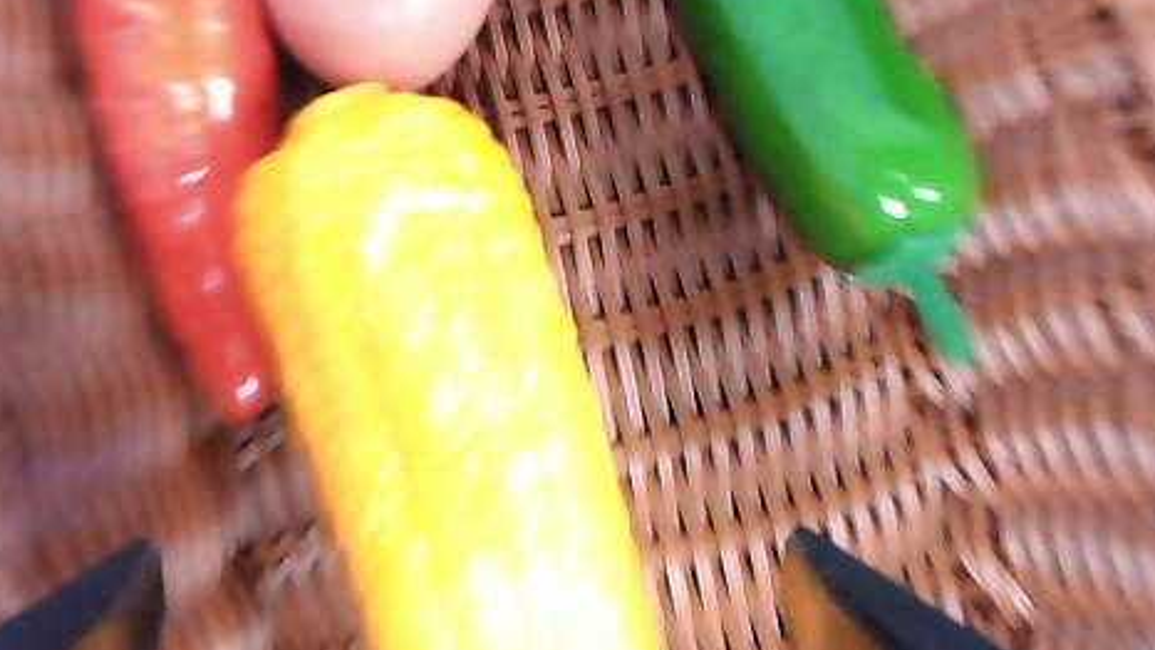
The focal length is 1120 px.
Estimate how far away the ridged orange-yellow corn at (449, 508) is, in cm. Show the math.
Real span ≈ 4.4 cm
Edges: (339, 545), (610, 455)
Span in pixels = √((610 − 339)² + (545 − 455)²) = 286 px
Depth = focal length × real span / span in pixels = 1120 × 4.4 / 286 = 17.2 cm
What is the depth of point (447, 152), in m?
0.169
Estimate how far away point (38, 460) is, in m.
0.160
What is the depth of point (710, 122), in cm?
22.1
